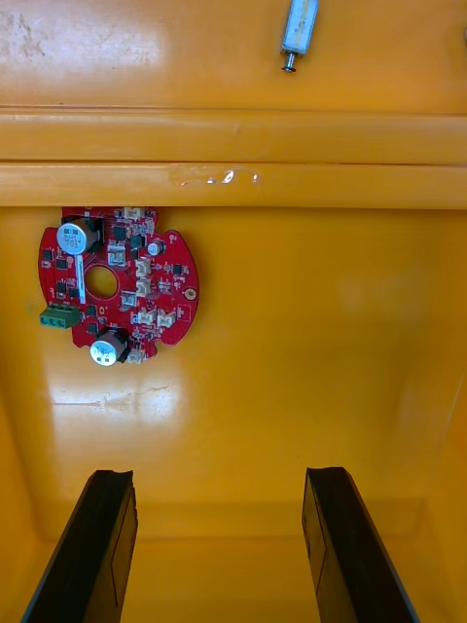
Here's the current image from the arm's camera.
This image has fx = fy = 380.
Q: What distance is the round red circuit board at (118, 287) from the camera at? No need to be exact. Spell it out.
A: twenty-one centimetres
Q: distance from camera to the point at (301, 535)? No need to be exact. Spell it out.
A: thirty centimetres
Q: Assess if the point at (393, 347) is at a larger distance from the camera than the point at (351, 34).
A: yep
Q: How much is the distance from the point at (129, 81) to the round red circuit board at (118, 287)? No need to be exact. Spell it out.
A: ten centimetres
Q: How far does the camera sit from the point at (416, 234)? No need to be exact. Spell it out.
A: twenty-one centimetres
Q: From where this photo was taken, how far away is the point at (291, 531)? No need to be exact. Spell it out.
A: thirty centimetres
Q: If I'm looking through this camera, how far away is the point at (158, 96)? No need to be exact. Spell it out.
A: eighteen centimetres
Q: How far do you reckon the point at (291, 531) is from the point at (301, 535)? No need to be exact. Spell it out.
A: one centimetre
